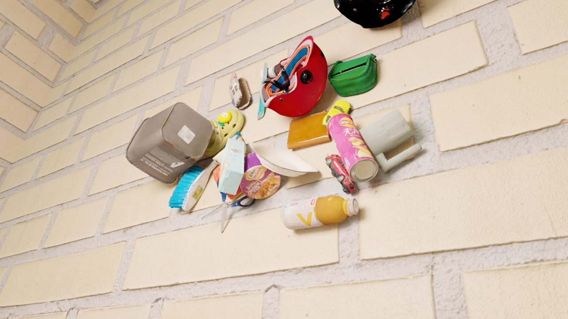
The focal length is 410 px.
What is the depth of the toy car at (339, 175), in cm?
100.6
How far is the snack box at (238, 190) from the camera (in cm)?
120.3
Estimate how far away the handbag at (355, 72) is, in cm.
116.7
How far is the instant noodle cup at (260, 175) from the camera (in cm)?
113.8
